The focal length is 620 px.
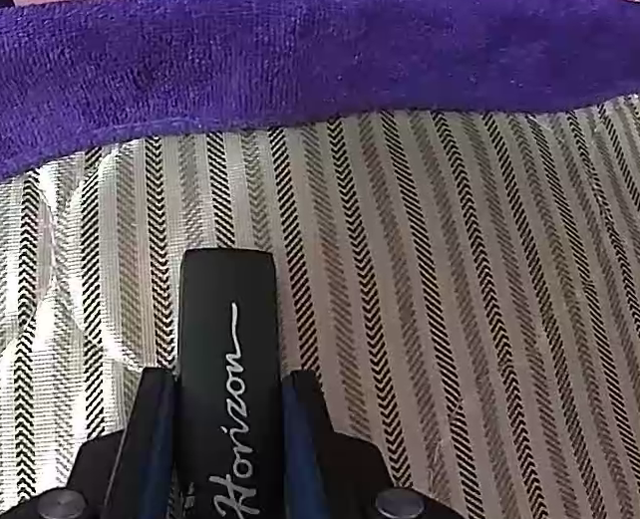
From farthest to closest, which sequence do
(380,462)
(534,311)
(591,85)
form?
(591,85)
(534,311)
(380,462)

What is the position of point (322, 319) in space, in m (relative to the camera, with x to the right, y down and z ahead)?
(0.001, 0.013, 0.138)

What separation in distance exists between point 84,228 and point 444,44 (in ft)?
0.324

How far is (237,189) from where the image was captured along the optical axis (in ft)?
0.482

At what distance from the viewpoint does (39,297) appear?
12.7cm

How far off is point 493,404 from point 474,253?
0.039 m

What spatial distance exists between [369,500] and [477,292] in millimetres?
77

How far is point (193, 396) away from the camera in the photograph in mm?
114

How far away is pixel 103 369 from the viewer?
0.405ft

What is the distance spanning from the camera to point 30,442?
114 mm

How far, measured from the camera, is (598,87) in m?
0.173

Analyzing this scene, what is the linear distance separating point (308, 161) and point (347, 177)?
0.035ft

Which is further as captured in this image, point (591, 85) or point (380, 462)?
point (591, 85)

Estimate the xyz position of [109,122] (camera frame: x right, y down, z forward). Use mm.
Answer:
(-50, -33, 139)

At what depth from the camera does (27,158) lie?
0.449 ft

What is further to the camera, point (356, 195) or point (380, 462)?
point (356, 195)

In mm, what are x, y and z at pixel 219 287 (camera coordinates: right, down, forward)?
(-21, 6, 126)

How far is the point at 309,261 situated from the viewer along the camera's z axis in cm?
14.3

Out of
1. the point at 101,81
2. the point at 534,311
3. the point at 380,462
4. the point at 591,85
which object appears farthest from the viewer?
the point at 591,85

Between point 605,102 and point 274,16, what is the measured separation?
12.2 centimetres

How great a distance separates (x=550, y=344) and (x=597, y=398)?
20 mm

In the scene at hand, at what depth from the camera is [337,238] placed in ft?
0.482
